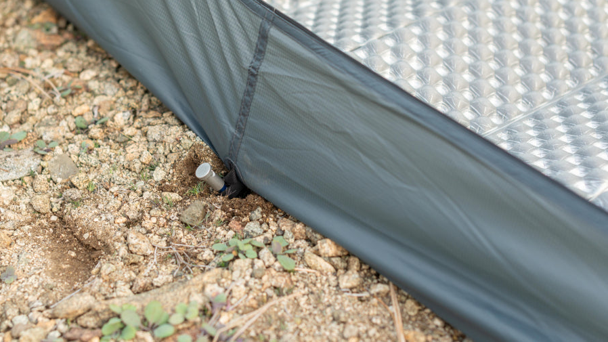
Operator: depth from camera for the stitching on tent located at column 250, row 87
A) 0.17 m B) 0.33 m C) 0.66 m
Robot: C
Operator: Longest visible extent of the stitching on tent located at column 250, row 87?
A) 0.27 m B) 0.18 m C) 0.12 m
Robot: C
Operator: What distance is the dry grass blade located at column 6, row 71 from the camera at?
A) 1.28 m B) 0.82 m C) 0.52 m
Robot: B
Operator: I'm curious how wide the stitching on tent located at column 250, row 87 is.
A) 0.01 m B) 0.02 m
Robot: A
